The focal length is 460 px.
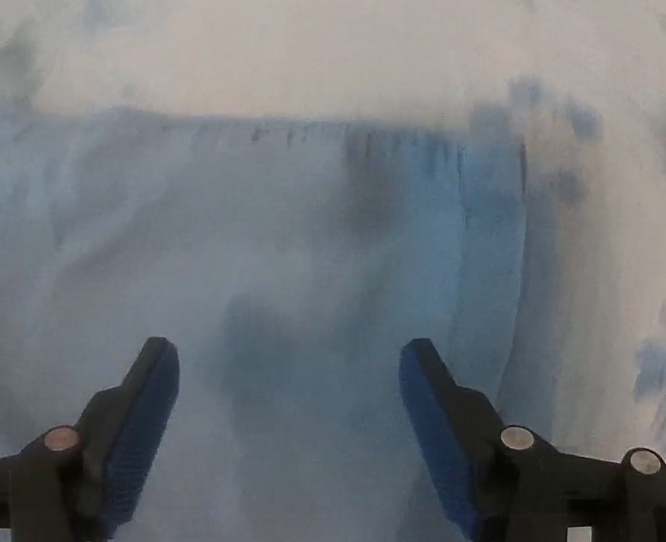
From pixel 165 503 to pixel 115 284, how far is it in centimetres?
9.5

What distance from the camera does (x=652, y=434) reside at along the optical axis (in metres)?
0.130

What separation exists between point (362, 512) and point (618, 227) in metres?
0.136

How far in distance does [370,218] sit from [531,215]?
0.060 metres

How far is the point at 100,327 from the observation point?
18.0 cm

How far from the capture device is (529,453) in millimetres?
77

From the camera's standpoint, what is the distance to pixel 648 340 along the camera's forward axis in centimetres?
13.7

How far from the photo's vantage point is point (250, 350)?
166 millimetres

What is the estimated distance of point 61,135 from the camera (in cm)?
21.2

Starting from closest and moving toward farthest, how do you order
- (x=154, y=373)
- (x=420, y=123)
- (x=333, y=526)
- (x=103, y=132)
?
(x=154, y=373)
(x=333, y=526)
(x=420, y=123)
(x=103, y=132)

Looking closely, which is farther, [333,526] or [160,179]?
[160,179]

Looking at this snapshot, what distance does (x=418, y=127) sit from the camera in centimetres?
17.3

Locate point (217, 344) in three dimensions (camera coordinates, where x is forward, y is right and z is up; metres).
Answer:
(0.169, -0.043, -0.028)

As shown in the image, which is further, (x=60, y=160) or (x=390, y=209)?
(x=60, y=160)

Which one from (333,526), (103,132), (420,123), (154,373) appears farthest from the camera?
(103,132)

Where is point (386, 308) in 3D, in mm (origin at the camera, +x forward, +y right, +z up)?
(159, 19, -13)

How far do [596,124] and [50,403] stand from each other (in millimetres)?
261

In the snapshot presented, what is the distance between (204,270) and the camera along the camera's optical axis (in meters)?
0.177

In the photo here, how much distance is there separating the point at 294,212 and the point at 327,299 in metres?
0.036

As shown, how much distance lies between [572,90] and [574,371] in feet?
0.360

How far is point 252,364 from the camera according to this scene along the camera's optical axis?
0.540 ft

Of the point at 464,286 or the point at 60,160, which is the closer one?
the point at 464,286

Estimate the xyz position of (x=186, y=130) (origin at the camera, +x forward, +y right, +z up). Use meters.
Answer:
(0.196, -0.066, 0.063)
